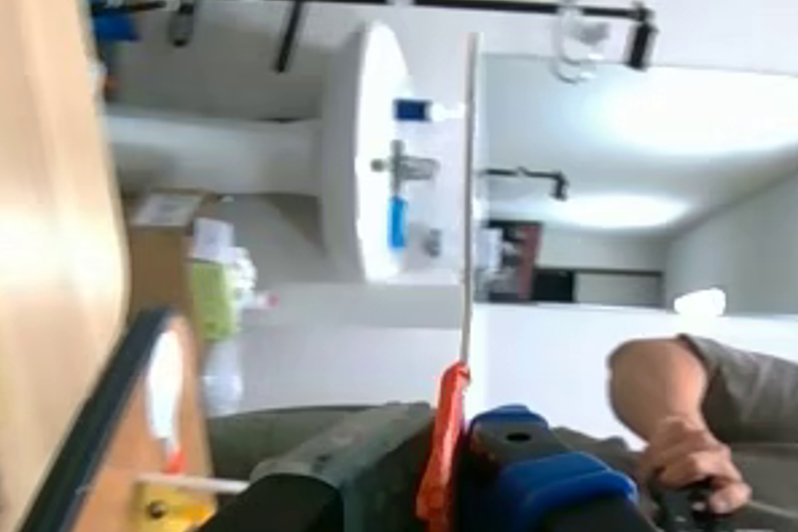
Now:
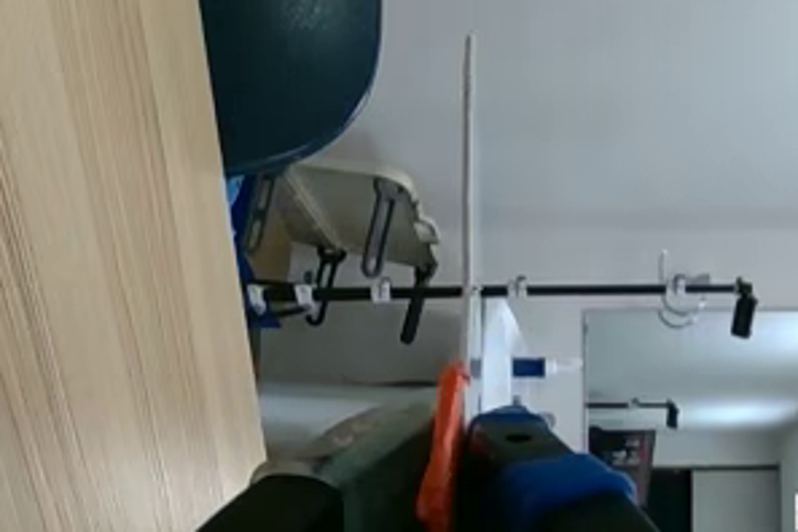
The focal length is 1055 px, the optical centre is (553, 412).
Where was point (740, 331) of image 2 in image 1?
[634, 65]
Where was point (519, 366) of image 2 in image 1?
[404, 108]
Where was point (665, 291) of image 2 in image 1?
[558, 11]
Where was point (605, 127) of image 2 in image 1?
out of view
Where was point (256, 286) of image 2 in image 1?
out of view
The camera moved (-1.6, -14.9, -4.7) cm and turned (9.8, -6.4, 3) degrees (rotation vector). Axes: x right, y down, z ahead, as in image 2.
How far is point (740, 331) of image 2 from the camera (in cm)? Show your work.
Match in image 1: (634, 65)
Lens distortion: small
With the camera's turn undone = (634, 65) rotated by (-9.8, 6.4, -3) degrees = (735, 246)
Disparity in y = 246 - 331 = -85 px
Pixels from centre = 246 - 412 = -166 px
Depth = (focal length * move down - pixels from centre * move ahead) / disparity = (1055 * (-14.9) - (-166) * (-4.7)) / (-85) = (-15719.5 - 780.2) / (-85) = -16499.7 / (-85) = 194.1 cm
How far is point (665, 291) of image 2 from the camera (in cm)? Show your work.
Match in image 1: (558, 11)
Lens distortion: small
With the camera's turn undone = (558, 11) rotated by (-9.8, 6.4, -3) degrees = (658, 202)
Disparity in y = 202 - 291 = -89 px
Pixels from centre = 202 - 412 = -210 px
Depth = (focal length * move down - pixels from centre * move ahead) / disparity = (1055 * (-14.9) - (-210) * (-4.7)) / (-89) = (-15719.5 - 987) / (-89) = -16706.5 / (-89) = 187.7 cm
